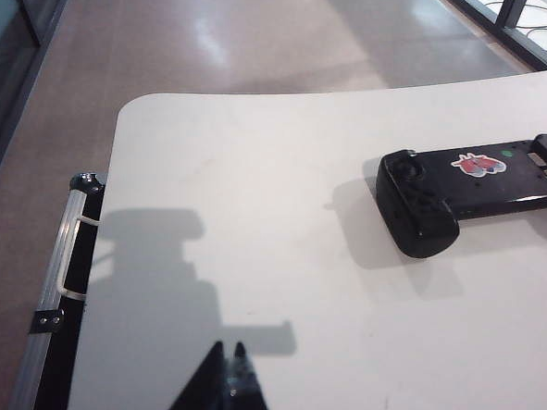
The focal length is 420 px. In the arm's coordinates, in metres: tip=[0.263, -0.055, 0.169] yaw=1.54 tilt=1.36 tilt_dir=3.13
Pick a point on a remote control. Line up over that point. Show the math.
Remote control: pixel (468, 189)
Spot straight below the gripper: below the picture
Offset right in the picture ≈ 0.180 m
Offset up in the picture ≈ 0.248 m
Picture right, in the arm's axes = (cos(yaw), sin(yaw)) = (cos(1.54), sin(1.54)) = (0.031, 1.000)
Picture up, in the arm's axes = (-sin(yaw), cos(yaw)) = (-1.000, 0.031)
Move = offset right × picture right + offset up × picture up = 0.180 × (0.031, 1.000) + 0.248 × (-1.000, 0.031) = (-0.242, 0.188) m
Goal = tip + move = (0.263, -0.055) + (-0.242, 0.188) = (0.021, 0.133) m
Length of the move = √((-0.242)² + 0.188²) = 0.306 m
Lined up before the move (within 0.02 m)? 0.306 ≥ 0.02, so no
